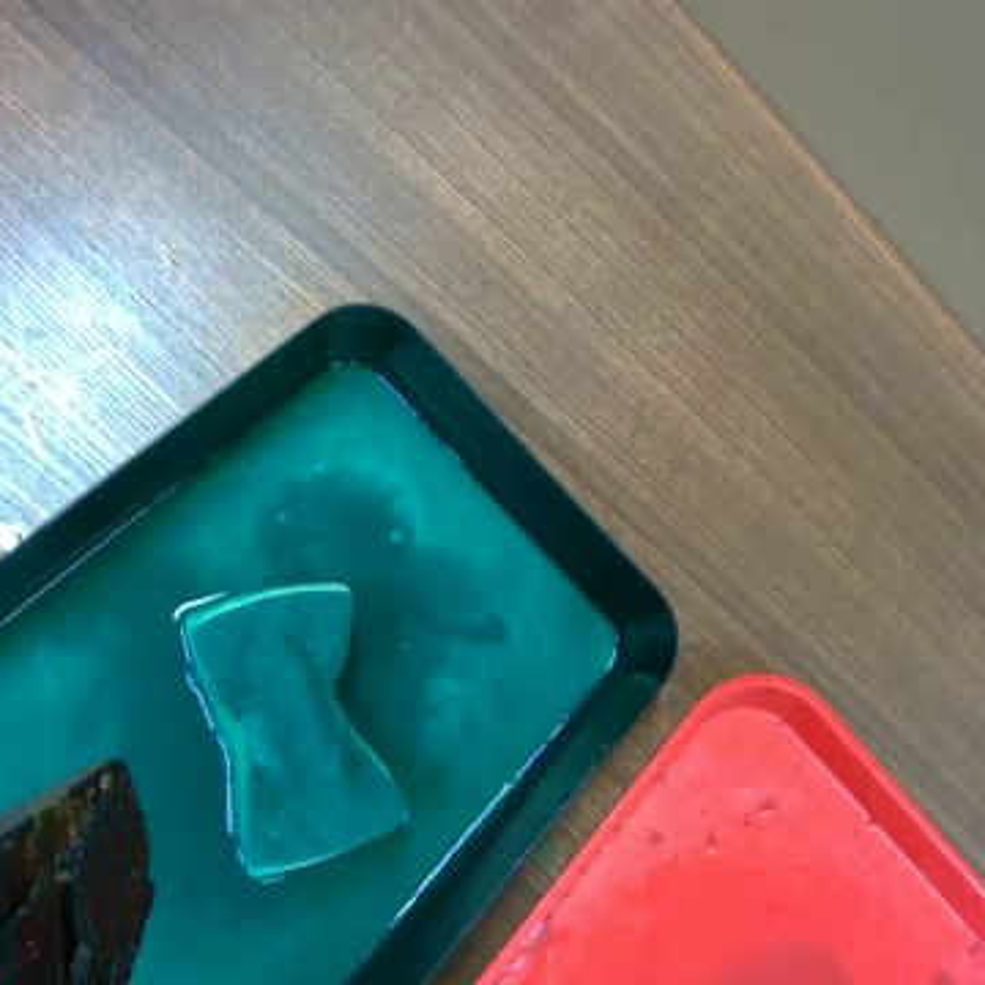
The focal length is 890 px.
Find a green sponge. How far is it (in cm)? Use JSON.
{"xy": [313, 797], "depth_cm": 29.1}
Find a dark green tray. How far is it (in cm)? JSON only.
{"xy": [346, 474], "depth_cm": 34.8}
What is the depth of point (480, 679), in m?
0.350
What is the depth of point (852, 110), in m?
0.463
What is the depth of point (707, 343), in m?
0.439
